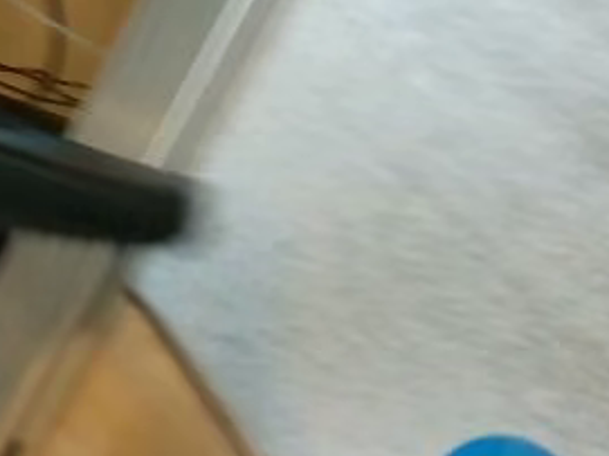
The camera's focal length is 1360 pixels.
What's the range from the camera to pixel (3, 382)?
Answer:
~62.6 centimeters
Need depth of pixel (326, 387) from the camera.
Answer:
~46.5 centimeters
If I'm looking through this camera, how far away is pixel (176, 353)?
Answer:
~54.8 centimeters
